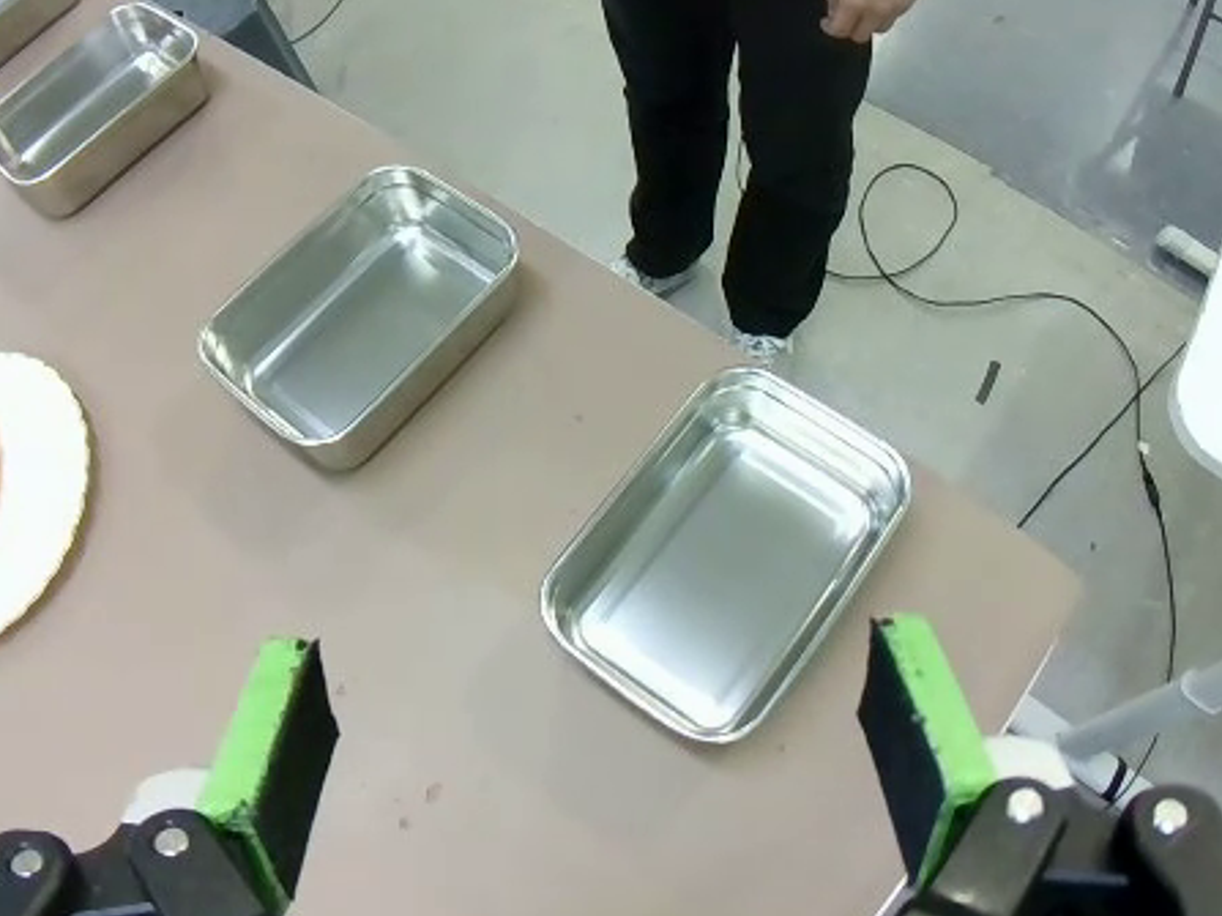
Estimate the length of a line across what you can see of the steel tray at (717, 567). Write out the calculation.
Actual span ~ 13.3 cm
Edges: (630, 476), (829, 626)
Span in pixels = sqrt((829 - 630)**2 + (626 - 476)**2) = 249 px
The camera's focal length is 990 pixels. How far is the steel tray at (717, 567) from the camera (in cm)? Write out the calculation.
Depth = focal length * actual span / span in pixels = 990 * 13.3 / 249 = 52.9 cm
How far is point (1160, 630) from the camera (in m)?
1.318
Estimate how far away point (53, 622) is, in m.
0.551
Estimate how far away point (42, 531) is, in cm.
56.9
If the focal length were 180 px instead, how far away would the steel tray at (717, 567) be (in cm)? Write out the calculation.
Depth = focal length * actual span / span in pixels = 180 * 13.3 / 249 = 9.6 cm
